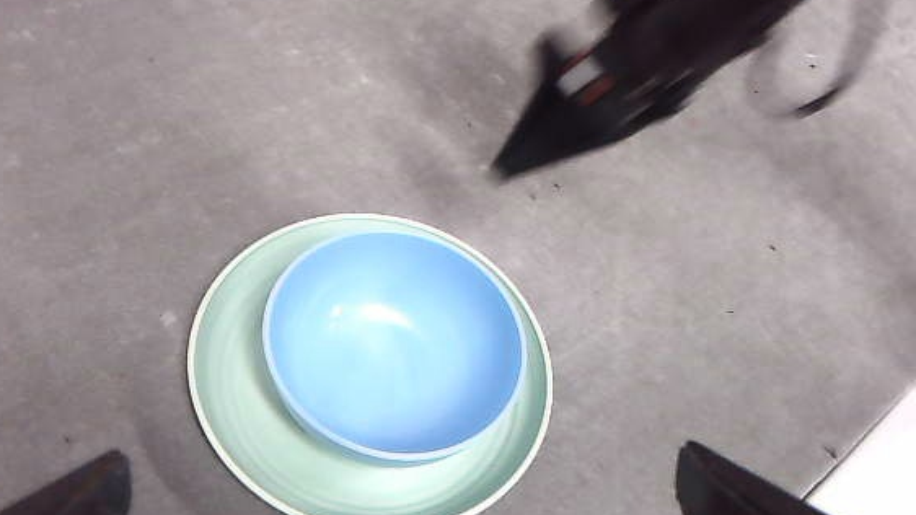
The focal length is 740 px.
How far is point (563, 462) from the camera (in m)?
0.418
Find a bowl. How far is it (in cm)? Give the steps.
Location: (391, 339)
Edges: (264, 347), (524, 347)
Size in pixels = 524 - 264 = 260 px
True size: about 13.9 cm
Depth = focal length * true size / size in pixels = 740 * 13.9 / 260 = 39.6 cm
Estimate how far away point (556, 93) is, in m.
0.394
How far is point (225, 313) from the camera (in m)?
0.412
